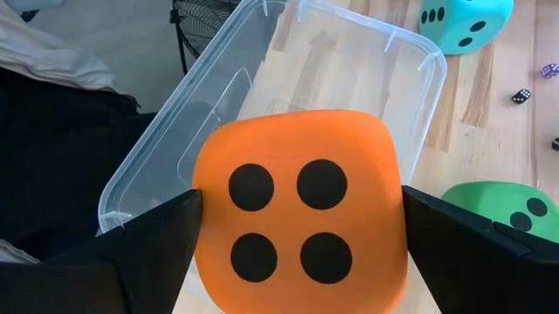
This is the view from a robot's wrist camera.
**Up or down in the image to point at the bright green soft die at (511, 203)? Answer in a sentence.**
In the camera picture, the vertical way to aim at the bright green soft die at (511, 203) is down.

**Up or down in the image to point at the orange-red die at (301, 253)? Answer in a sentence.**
In the camera picture, the vertical way to aim at the orange-red die at (301, 253) is down.

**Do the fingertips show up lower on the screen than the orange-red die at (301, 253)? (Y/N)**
N.

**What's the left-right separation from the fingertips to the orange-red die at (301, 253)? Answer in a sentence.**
For the fingers to line up with the orange-red die at (301, 253), the hand should shift 0.1 in to the left.

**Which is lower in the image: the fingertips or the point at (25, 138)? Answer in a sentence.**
The fingertips are lower in the image.

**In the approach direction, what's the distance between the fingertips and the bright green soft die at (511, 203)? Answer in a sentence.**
Measured along the approach axis, the fingertips are short of the bright green soft die at (511, 203) by 5.0 in.

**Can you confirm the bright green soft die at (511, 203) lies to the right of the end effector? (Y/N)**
Y

